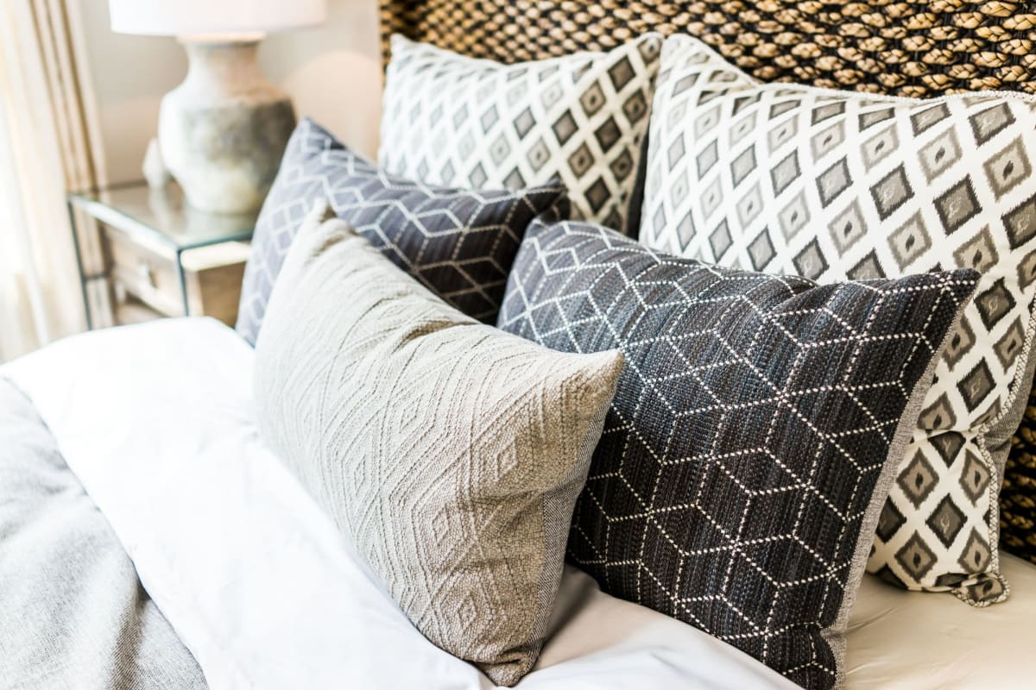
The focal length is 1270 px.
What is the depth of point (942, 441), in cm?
141.0
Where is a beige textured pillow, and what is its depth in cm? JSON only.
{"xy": [429, 441], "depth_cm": 127.8}
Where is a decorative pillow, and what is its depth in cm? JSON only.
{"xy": [393, 223], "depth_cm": 173.8}
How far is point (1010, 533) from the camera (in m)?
1.542
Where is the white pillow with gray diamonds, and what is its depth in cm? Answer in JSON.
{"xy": [521, 122], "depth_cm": 185.0}
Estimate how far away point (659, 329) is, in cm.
135.4
